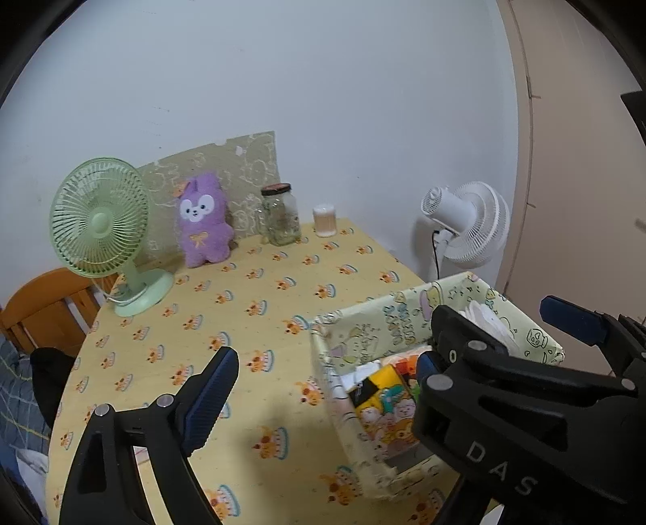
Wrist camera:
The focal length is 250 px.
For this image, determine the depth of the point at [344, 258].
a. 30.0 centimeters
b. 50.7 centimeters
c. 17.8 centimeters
b
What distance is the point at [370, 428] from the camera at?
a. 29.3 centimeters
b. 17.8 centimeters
b
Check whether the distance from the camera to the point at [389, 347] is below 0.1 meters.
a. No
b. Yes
a
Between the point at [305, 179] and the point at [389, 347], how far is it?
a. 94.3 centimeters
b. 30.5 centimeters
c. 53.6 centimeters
c
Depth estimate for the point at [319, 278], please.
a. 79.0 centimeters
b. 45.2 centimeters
b
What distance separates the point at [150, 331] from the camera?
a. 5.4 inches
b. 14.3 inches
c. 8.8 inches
b
